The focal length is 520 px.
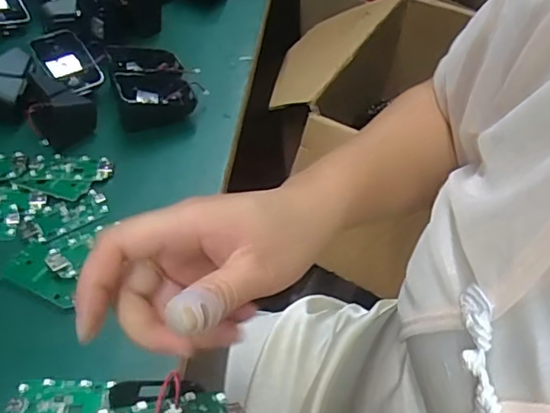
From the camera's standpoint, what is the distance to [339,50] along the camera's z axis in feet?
2.490

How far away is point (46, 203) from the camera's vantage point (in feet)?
1.321

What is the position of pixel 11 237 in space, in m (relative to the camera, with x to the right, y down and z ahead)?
(-0.192, 0.022, 0.381)

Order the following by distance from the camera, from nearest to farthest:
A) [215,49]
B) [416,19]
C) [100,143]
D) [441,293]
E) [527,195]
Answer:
[527,195]
[441,293]
[100,143]
[215,49]
[416,19]

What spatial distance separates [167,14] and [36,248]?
34.5 centimetres

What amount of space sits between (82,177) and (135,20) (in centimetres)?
24.2

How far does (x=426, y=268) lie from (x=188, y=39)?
414 millimetres

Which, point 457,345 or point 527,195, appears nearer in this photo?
point 527,195

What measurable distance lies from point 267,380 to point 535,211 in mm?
331

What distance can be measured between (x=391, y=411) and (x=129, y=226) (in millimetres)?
192

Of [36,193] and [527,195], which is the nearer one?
[527,195]

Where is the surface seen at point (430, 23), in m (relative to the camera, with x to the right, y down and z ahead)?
(0.274, -0.322, 0.918)

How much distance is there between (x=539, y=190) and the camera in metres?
0.194

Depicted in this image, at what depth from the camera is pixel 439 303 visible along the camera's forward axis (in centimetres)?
25.1

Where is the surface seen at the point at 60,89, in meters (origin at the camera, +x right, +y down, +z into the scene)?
(-0.188, -0.103, 0.458)

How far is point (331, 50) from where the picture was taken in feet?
2.523

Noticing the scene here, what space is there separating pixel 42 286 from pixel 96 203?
8.1 centimetres

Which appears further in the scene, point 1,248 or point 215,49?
point 215,49

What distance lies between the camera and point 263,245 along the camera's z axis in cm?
24.2

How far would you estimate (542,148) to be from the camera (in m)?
0.215

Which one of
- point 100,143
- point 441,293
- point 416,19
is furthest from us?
point 416,19

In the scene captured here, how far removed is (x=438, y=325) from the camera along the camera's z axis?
0.818 feet

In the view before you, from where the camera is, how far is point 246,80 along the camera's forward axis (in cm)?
53.5
